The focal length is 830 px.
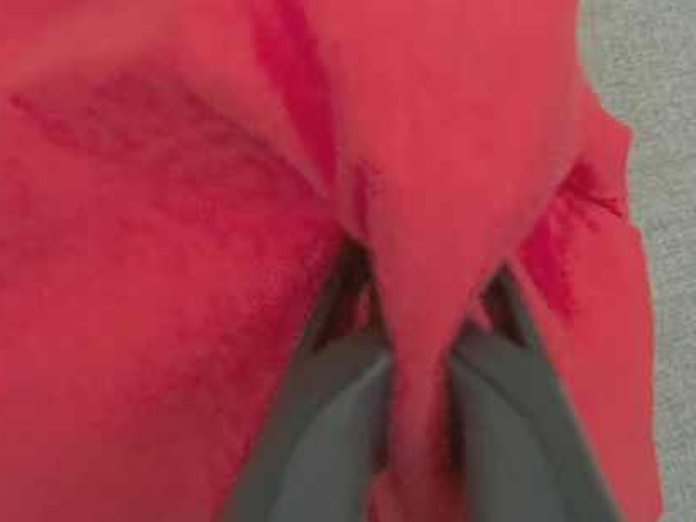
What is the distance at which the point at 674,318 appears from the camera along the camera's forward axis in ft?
0.767

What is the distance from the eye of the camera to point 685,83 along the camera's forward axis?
0.243m

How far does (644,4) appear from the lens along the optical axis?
0.243 metres

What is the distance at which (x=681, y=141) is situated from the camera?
24.2 centimetres
